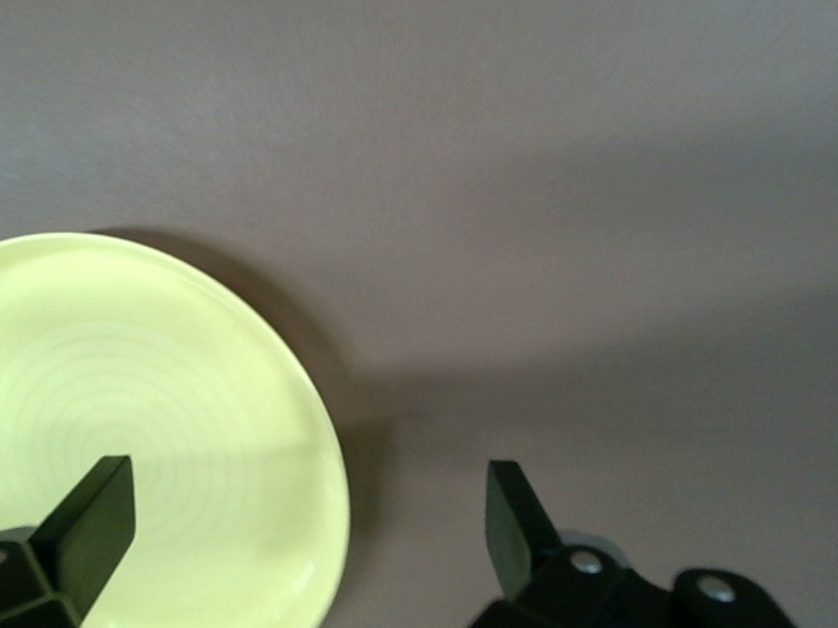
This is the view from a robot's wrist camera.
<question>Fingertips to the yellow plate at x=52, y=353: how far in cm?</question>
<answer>12 cm.</answer>
